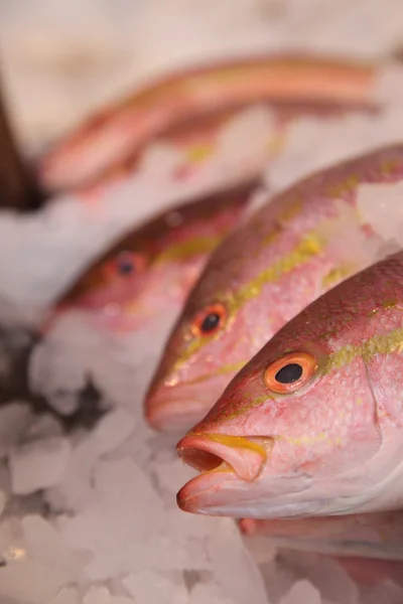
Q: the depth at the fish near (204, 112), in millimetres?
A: Approximately 605 mm.
